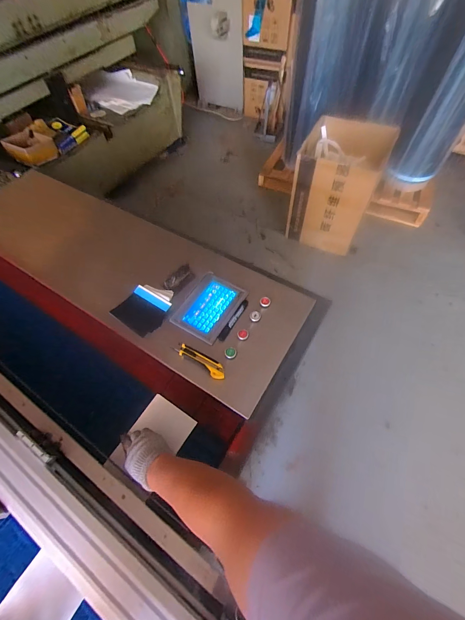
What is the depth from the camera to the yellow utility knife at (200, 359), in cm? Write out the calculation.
Opposite edges: (179, 345), (224, 376)
Actual size across the line of sight ≈ 13.7 cm
Apparent size = sqrt((224 - 179)^2 + (376 - 345)^2) = 55 px
Focal length ≈ 270 px
Distance from the camera = focal length * actual size / apparent size = 270 * 13.7 / 55 = 67.3 cm
